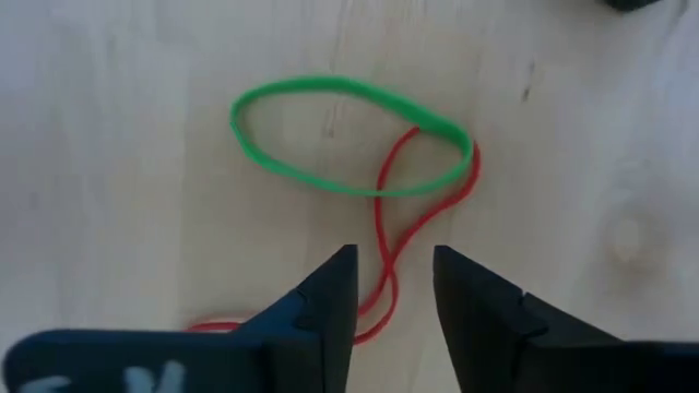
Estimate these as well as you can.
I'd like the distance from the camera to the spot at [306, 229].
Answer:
12.0 centimeters
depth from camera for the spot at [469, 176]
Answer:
11.2 centimeters
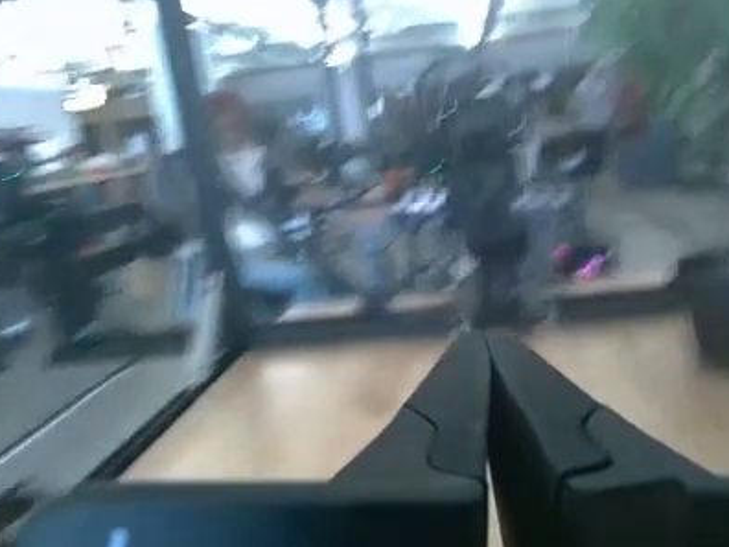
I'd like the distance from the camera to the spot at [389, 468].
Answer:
6.1 centimeters
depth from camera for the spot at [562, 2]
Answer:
267.2 centimeters
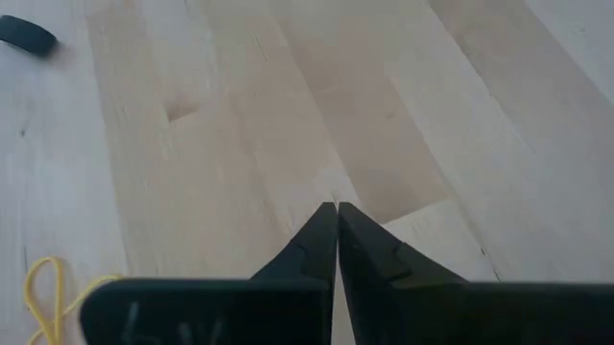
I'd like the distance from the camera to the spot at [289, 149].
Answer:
18.5 centimeters
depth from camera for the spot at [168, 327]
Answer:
3.5 centimeters
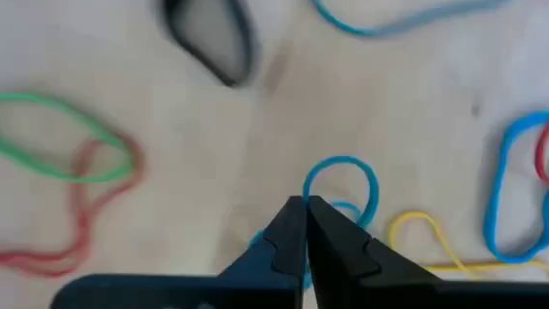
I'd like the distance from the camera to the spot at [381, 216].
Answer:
15.1 centimeters
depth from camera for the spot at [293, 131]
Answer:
14.2 centimeters
